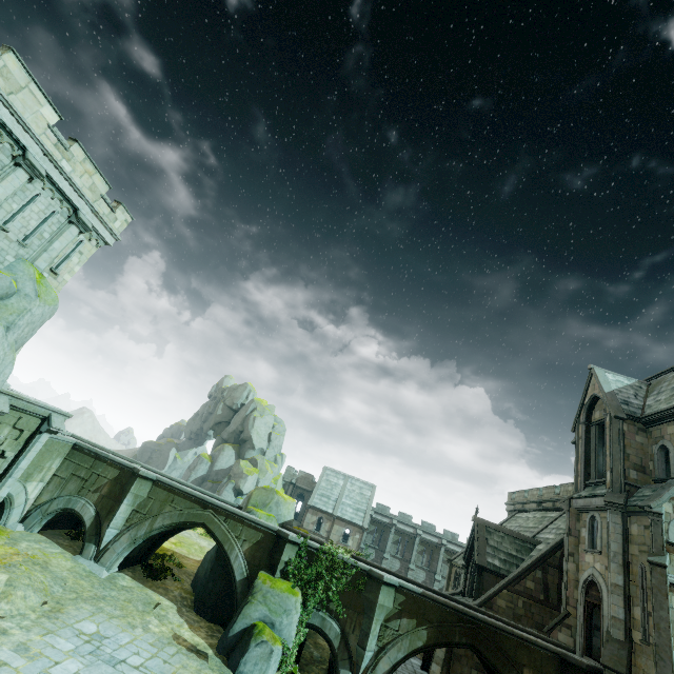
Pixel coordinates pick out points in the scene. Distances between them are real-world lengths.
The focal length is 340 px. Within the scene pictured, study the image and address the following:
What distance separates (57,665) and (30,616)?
2.89m

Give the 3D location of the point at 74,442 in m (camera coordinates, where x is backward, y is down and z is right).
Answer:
(-20.47, 6.43, -15.96)

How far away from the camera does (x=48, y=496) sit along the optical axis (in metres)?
19.2

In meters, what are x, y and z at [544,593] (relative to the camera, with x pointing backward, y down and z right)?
(-22.92, 17.44, 14.15)

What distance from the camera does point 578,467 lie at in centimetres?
2267

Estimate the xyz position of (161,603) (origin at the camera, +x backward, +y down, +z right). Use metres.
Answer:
(-16.81, 13.32, -8.75)

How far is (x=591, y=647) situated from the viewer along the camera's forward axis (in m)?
17.7

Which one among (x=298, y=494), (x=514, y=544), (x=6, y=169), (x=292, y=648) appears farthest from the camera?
(x=298, y=494)

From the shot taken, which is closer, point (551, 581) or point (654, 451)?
point (654, 451)

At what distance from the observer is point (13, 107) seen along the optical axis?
13125mm

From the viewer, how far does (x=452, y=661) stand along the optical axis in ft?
70.3

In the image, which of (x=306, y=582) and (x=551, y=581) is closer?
(x=306, y=582)

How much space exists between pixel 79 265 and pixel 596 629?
3461cm

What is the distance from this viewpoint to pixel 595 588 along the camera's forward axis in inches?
722

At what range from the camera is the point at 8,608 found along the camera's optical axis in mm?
11742

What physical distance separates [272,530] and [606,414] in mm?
21618

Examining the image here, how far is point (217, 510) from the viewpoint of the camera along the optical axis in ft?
61.5

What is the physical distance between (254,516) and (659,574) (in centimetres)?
1937

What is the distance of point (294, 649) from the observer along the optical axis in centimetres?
1520

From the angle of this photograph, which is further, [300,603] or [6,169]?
[300,603]

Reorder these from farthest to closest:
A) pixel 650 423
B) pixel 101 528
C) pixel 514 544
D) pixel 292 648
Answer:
pixel 514 544, pixel 650 423, pixel 101 528, pixel 292 648

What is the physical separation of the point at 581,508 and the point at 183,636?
75.2 ft

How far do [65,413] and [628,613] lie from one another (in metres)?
30.4
